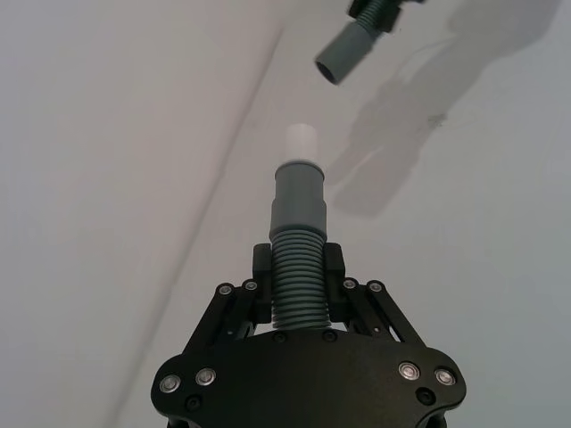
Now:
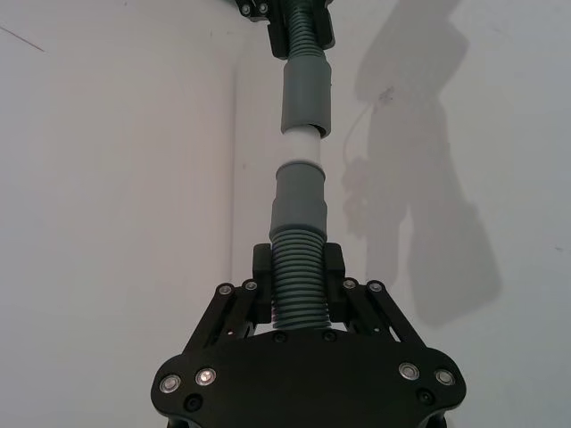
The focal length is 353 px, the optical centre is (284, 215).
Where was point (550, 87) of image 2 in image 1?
out of view
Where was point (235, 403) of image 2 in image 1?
on the gripper
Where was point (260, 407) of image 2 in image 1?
on the gripper
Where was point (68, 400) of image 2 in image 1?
out of view
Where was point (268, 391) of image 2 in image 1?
on the gripper
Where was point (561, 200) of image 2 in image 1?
out of view
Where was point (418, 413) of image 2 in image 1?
on the gripper
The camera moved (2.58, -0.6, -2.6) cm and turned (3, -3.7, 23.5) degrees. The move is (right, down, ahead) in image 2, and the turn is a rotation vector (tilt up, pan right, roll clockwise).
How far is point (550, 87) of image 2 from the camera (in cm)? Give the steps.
Match in image 1: out of view, so can't triangulate
Estimated depth ≈ 22.4 cm
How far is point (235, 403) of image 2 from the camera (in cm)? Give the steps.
Match in image 1: it moves with the camera, so can't triangulate
Estimated depth ≈ 9.4 cm
